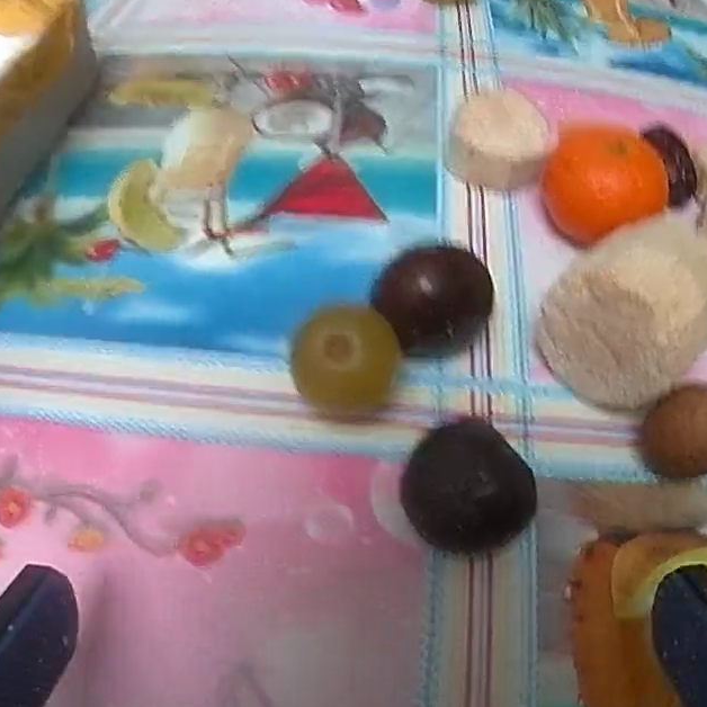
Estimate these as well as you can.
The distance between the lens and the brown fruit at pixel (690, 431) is 0.130 metres.
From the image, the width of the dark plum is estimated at 0.024 metres.
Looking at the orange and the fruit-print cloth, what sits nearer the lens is the fruit-print cloth.
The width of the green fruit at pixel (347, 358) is 0.022 metres.
